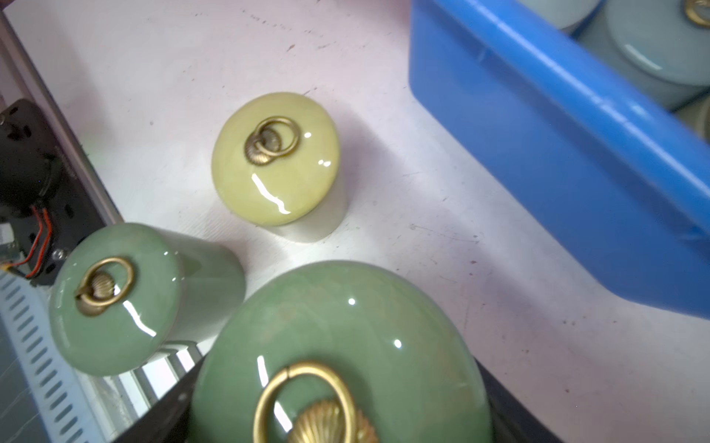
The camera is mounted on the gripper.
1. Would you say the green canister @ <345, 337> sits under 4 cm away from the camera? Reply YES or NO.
NO
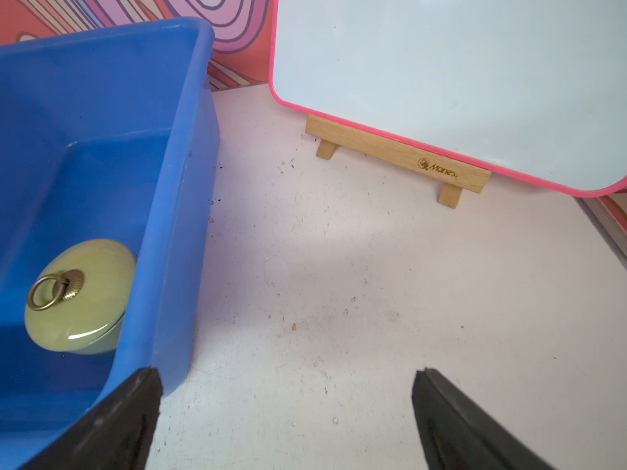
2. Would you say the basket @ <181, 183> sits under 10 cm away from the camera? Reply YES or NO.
NO
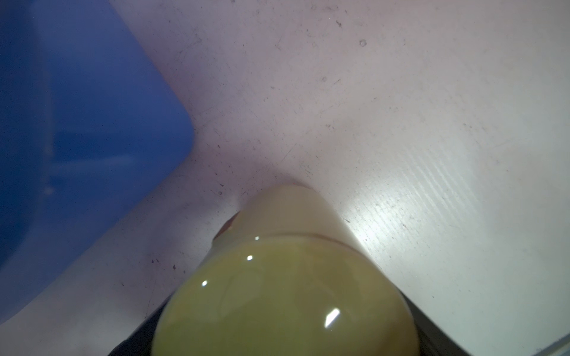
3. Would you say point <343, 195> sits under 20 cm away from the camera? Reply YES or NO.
YES
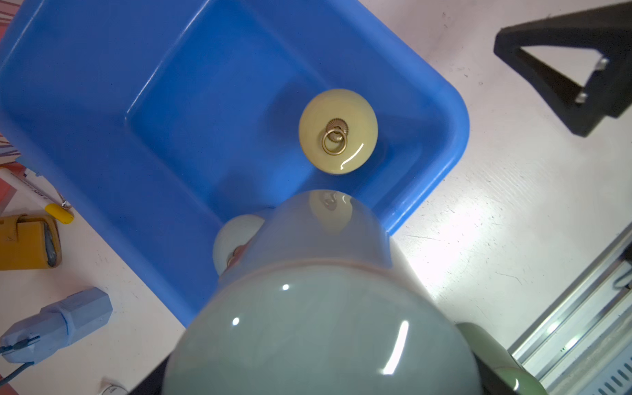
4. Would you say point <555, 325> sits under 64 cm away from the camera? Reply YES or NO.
YES
